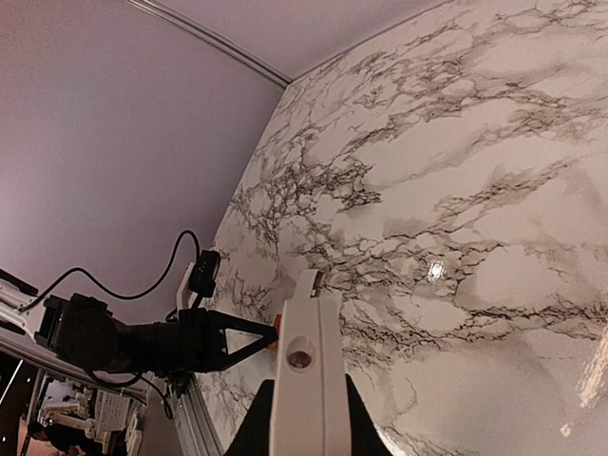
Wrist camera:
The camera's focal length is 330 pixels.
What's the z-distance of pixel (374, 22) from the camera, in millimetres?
515
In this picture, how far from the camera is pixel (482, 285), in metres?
0.201
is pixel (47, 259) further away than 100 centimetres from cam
no
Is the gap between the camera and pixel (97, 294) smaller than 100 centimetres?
yes
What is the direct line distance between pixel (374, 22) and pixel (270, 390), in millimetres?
622
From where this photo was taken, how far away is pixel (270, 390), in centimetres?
8.5
